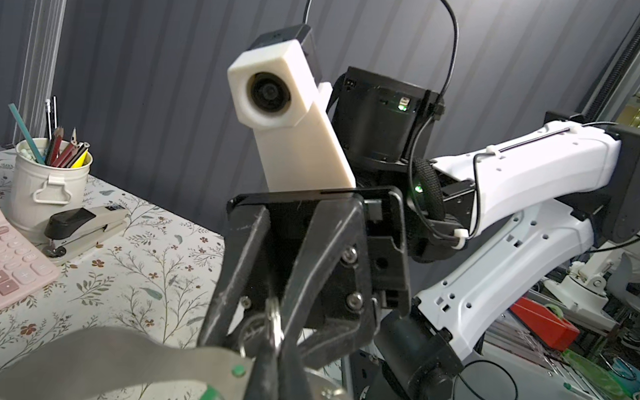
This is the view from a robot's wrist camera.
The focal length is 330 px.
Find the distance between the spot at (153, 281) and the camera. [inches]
18.8 inches.
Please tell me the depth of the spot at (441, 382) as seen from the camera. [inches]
15.6 inches.
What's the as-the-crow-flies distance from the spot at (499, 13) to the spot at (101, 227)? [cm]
74.0 centimetres.
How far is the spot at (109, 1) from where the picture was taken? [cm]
57.4 centimetres.
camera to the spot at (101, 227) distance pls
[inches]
18.9 inches.
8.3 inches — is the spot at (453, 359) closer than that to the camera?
No.
